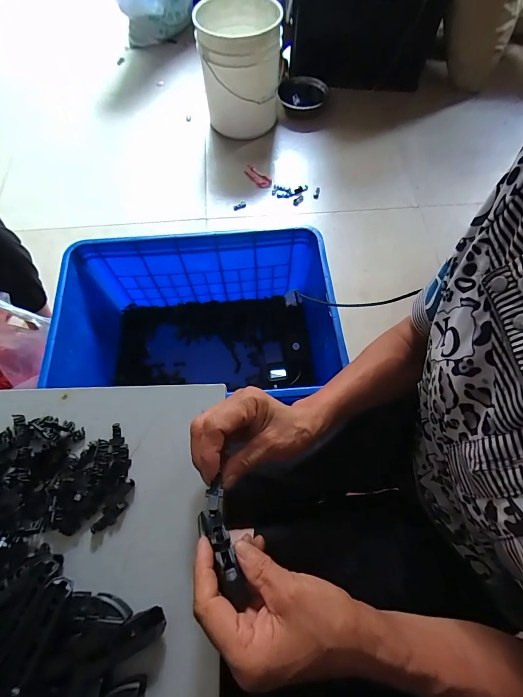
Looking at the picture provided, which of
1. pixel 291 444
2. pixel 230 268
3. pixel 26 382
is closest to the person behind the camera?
pixel 291 444

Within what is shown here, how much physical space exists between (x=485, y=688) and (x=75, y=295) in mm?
892

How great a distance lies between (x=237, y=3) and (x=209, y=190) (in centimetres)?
63.7

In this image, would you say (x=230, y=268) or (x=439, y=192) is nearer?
(x=230, y=268)

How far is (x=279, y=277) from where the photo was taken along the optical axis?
923mm

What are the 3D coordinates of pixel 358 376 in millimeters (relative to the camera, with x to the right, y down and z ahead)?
(109, 31, 355)

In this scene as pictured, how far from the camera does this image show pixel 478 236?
24.4cm

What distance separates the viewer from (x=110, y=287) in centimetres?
89.9

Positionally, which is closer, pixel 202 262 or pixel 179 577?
pixel 179 577

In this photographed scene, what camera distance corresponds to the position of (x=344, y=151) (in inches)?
51.66

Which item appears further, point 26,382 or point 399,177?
point 399,177

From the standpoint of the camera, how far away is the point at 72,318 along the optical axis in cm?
76.6

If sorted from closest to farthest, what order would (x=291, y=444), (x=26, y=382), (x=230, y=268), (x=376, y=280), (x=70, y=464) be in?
(x=291, y=444) < (x=70, y=464) < (x=26, y=382) < (x=230, y=268) < (x=376, y=280)

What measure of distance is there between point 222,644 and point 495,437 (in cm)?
23.5

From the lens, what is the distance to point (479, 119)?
51.24 inches

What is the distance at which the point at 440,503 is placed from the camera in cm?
38.4

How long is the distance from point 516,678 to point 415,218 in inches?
48.18

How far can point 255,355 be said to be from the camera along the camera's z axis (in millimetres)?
951

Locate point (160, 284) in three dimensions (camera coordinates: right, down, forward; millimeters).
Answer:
(-288, -183, 908)

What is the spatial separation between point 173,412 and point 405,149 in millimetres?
1466

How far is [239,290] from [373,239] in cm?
53.5

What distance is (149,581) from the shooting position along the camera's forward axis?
11.34 inches

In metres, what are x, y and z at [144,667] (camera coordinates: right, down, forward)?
(-0.095, 0.259, 0.262)
